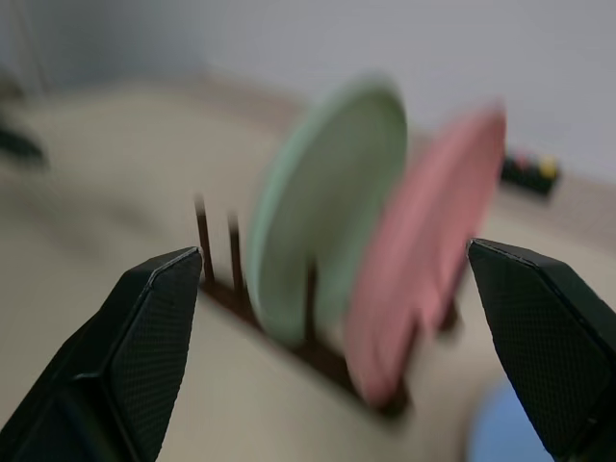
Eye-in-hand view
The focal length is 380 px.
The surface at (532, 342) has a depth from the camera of 7.4 centimetres.
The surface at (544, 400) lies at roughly 7.1 centimetres from the camera.
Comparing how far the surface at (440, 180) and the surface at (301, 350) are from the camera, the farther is the surface at (301, 350).
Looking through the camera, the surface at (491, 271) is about 9.0 centimetres away.
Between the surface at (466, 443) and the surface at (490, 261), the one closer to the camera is the surface at (490, 261).
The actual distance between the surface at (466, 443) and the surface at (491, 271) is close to 20.3 centimetres.
